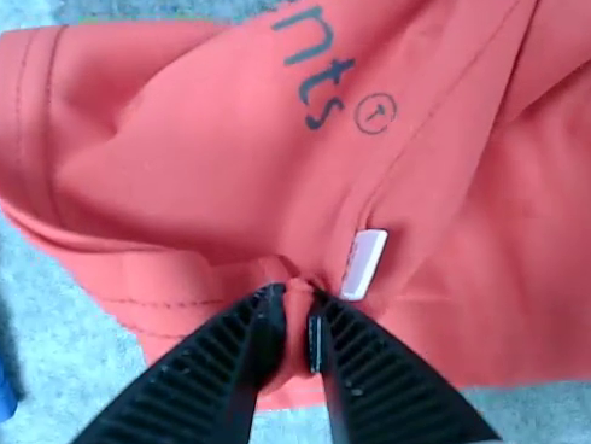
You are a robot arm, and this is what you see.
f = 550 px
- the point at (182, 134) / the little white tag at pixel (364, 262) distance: 6.3 cm.
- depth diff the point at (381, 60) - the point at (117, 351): -7.1 cm.
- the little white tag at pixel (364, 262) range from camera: 15.5 cm.
